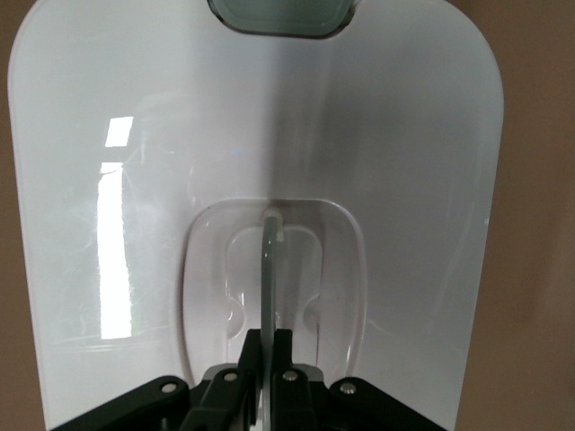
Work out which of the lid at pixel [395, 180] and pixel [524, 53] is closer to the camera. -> The lid at pixel [395, 180].
